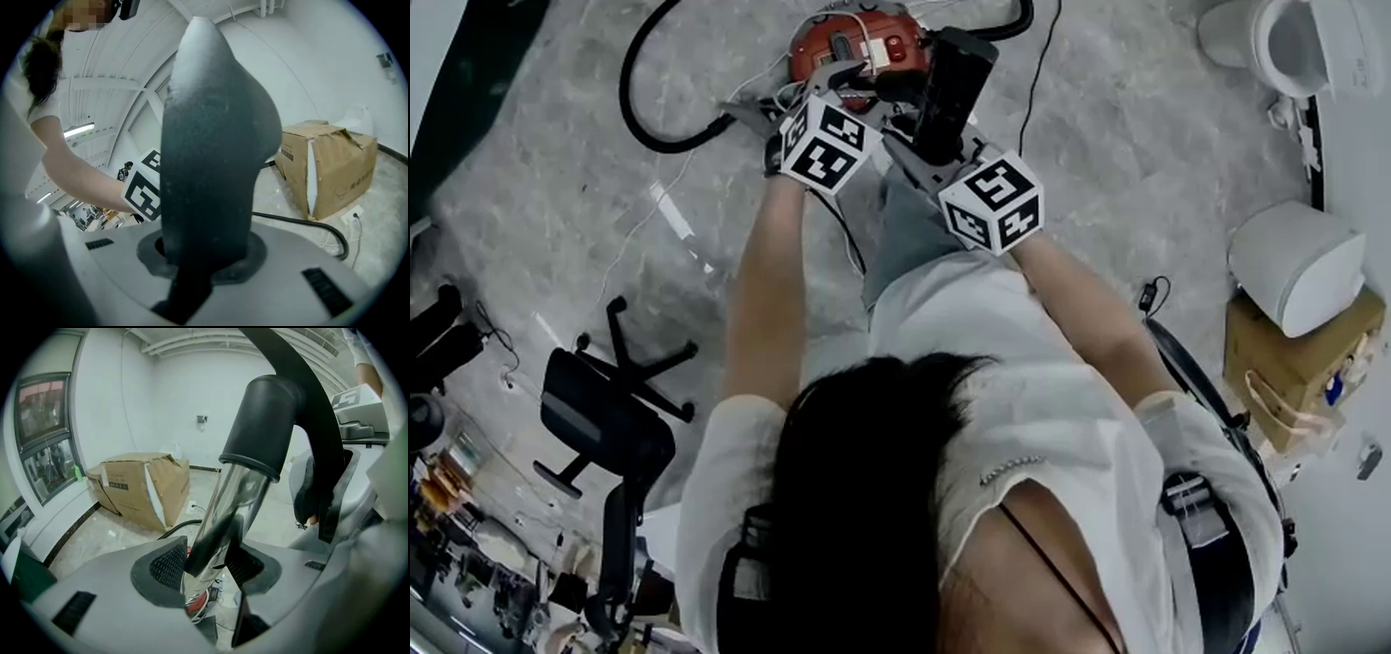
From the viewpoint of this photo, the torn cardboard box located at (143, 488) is 0.51 m away.
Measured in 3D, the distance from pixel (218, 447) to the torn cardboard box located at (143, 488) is 1.66 m.
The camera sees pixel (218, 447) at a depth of 1.82 m.
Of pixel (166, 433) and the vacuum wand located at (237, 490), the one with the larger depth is pixel (166, 433).
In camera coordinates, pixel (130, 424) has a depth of 1.16 m.
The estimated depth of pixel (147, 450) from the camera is 1.65 m.
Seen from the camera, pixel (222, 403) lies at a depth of 1.34 m.
